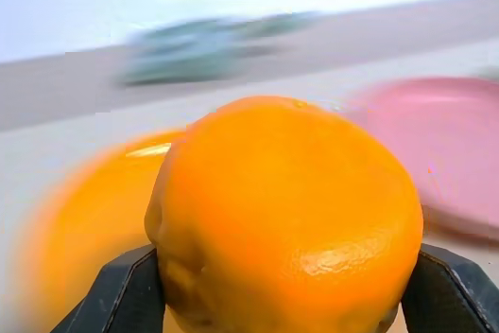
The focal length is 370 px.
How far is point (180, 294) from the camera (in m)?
0.08
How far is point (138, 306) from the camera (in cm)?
7.6
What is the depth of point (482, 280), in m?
0.07
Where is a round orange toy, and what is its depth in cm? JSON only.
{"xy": [285, 219], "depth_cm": 7.3}
